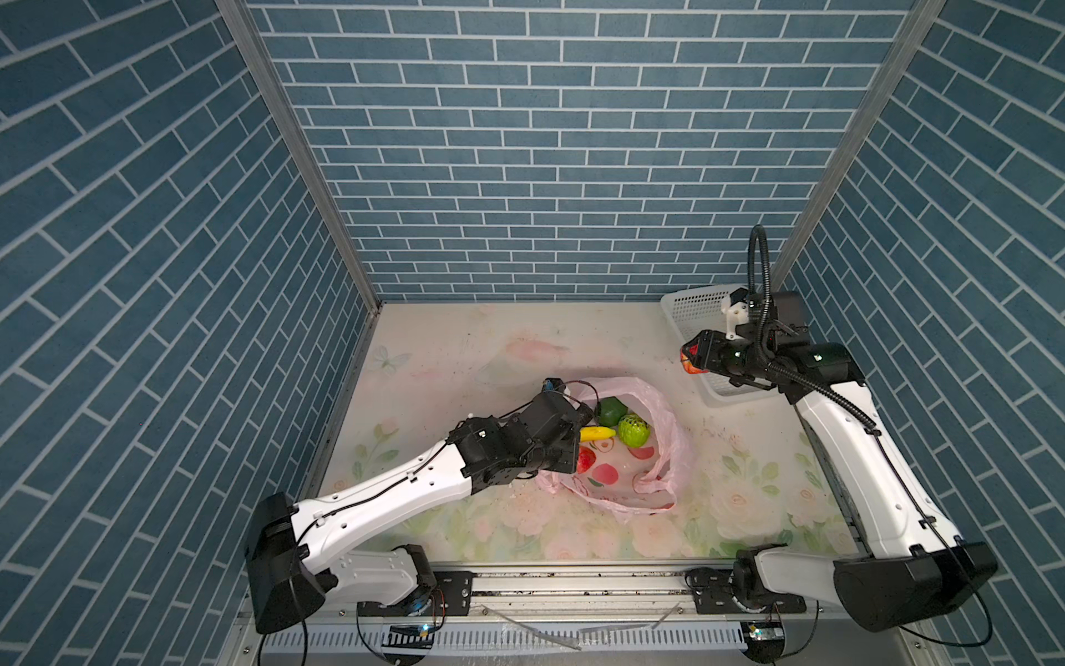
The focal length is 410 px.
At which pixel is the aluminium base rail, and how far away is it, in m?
(586, 592), 0.769 m
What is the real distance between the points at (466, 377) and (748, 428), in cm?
71.6
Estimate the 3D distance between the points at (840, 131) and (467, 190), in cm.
85.2
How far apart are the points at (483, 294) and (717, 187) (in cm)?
71.3
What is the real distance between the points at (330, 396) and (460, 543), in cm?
51.8
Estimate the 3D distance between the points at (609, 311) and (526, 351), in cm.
29.1
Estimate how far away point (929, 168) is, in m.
0.722
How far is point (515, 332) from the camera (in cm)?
117.7
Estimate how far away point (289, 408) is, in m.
0.870
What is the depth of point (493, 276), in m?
1.208
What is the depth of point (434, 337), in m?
1.161
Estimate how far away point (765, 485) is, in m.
0.891
